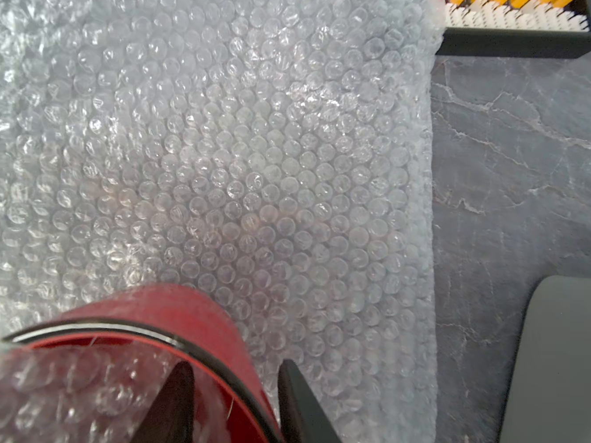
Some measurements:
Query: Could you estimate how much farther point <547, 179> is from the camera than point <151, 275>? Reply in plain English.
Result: My estimate is 7.5 cm.
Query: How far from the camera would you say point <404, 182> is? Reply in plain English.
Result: Maybe 19.0 cm.
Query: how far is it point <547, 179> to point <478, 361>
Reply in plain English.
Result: About 11.5 cm, straight-line.
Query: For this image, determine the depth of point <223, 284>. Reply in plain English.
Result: Close to 15.3 cm.
